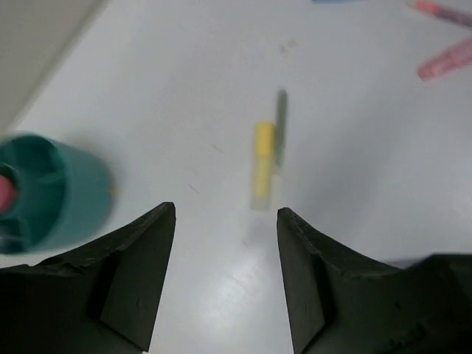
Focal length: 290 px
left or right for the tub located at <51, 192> left
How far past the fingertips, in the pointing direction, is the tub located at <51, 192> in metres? around 0.133 meters
